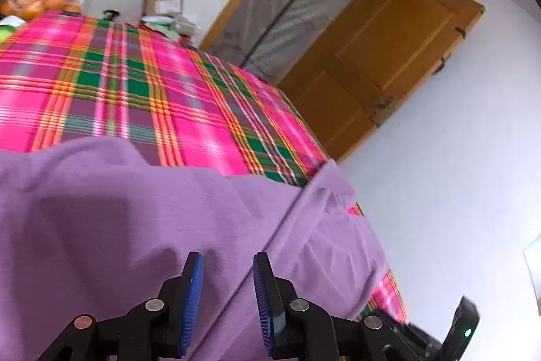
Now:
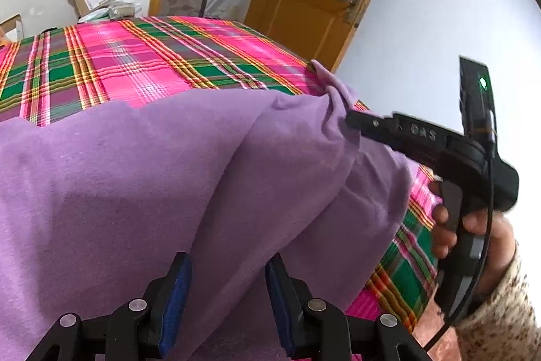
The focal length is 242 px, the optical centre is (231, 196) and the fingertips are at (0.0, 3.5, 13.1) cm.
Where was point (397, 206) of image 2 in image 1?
[359, 301]
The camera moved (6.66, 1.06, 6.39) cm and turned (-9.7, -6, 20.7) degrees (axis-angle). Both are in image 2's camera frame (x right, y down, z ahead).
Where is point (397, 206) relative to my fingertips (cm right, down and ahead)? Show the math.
Match in image 1: (359, 301)
Lens distortion: too large to triangulate
Depth by eye ≈ 21.3 cm
Right of the camera ≈ 17.5 cm
Down from the camera ≈ 1.0 cm
From the fingertips = (right, down, depth) - fingertips = (17.5, 1.0, 21.3) - (0.0, 3.5, 13.1) = (17.5, -2.5, 8.2) cm
Would closing now pinch that exact spot? no
